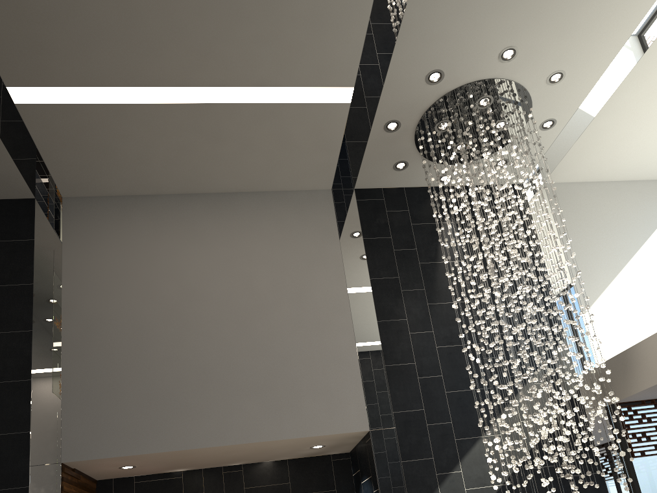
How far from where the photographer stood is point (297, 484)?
6.66 metres

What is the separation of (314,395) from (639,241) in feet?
16.2

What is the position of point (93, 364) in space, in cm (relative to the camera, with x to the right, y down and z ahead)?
(-251, 124, 586)

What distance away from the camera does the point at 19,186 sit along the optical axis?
661 cm

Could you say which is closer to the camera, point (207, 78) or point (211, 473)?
point (207, 78)

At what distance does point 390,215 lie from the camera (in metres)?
7.38

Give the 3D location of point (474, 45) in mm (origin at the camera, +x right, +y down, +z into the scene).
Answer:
(1374, -1837, 5864)

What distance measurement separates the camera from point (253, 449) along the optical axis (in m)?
5.95

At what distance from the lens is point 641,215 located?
7953 millimetres

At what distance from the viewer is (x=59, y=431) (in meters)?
5.45

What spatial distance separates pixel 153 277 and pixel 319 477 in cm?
319

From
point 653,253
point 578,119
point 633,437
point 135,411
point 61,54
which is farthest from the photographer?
point 653,253

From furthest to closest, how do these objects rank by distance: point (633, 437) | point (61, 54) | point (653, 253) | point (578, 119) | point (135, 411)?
point (653, 253), point (578, 119), point (633, 437), point (135, 411), point (61, 54)

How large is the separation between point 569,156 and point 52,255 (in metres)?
6.38

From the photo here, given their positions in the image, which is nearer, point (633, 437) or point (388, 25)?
point (388, 25)

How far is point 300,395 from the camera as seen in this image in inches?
236

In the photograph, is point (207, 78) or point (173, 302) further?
point (173, 302)

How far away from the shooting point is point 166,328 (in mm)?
6184

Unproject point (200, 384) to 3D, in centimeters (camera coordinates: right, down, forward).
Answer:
(-140, 147, 590)

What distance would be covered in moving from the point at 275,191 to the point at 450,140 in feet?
7.11

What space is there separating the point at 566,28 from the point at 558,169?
2.30 metres

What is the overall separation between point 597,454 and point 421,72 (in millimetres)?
3962

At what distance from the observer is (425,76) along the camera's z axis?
6108mm
